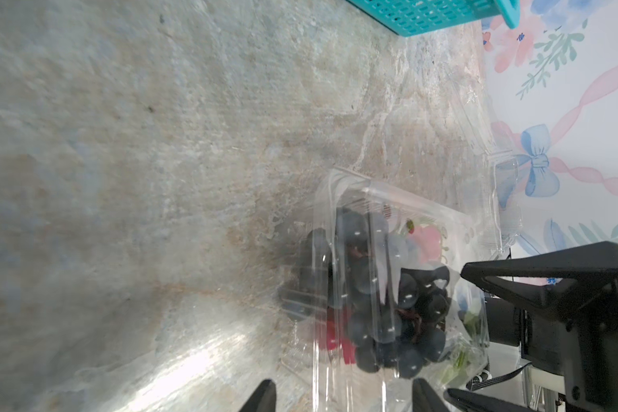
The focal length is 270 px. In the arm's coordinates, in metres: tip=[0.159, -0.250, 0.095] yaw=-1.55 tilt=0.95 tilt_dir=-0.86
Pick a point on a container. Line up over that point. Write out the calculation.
Container: at (381, 305)
Where the gripper would land: (237, 341)
Offset right in the picture ≈ 0.037 m
Offset up in the picture ≈ 0.022 m
Picture right, in the arm's axes = (cos(yaw), sin(yaw)) = (cos(-1.55), sin(-1.55)) = (0.021, -1.000)
Picture up, in the arm's axes = (-sin(yaw), cos(yaw)) = (1.000, 0.021)
Move = offset right · picture right + offset up · picture up = 0.037 · (0.021, -1.000) + 0.022 · (1.000, 0.021) = (0.023, -0.037) m
New position = tip + move = (0.159, -0.250) + (0.023, -0.037) = (0.182, -0.287) m
Length of the move = √(0.023² + (-0.037)²) = 0.044 m
Lined up before moving (within 0.02 m)? 0.044 ≥ 0.02, so no
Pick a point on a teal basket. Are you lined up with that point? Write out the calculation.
Teal basket: at (410, 15)
Where the gripper would land: (237, 341)
Offset right in the picture ≈ 0.138 m
Offset up in the picture ≈ 0.253 m
Picture right, in the arm's axes = (cos(yaw), sin(yaw)) = (cos(-1.55), sin(-1.55)) = (0.021, -1.000)
Picture up, in the arm's axes = (-sin(yaw), cos(yaw)) = (1.000, 0.021)
Move = offset right · picture right + offset up · picture up = 0.138 · (0.021, -1.000) + 0.253 · (1.000, 0.021) = (0.256, -0.133) m
New position = tip + move = (0.159, -0.250) + (0.256, -0.133) = (0.415, -0.383) m
Length of the move = √(0.256² + (-0.133)²) = 0.288 m
Lined up (within 0.02 m)? 0.288 ≥ 0.02, so no
